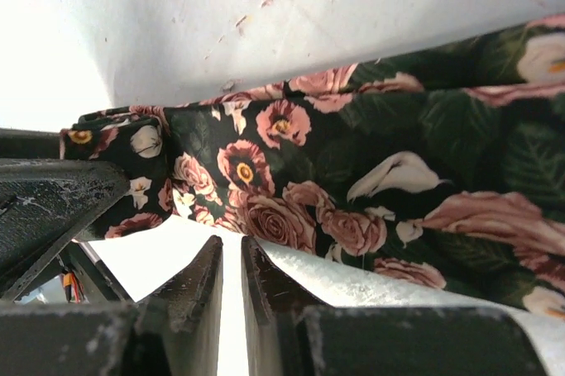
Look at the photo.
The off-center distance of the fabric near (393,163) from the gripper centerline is 0.037 m to the right.
